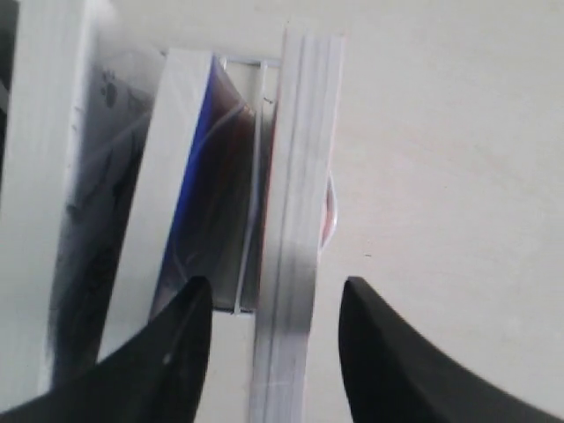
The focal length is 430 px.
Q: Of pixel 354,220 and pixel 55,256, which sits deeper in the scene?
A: Pixel 354,220
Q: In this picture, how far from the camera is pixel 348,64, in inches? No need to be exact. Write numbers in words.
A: Thirteen inches
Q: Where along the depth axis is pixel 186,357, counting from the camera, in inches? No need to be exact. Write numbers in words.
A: Four inches
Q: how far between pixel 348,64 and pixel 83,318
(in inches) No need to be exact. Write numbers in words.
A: Ten inches
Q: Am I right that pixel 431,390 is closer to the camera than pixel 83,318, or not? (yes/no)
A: Yes
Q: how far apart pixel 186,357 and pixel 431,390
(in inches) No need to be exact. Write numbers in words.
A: Two inches
